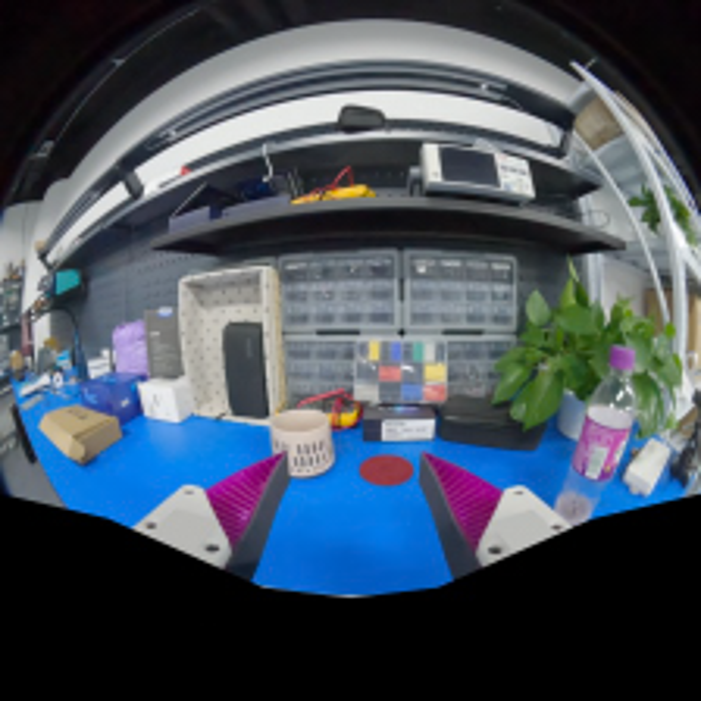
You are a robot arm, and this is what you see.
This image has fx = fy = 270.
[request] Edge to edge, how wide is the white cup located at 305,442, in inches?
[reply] 3.5 inches
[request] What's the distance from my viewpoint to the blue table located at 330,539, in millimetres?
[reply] 266 millimetres
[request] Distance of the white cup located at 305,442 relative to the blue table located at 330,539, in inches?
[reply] 5.8 inches
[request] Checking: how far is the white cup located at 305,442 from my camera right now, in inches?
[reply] 14.6 inches
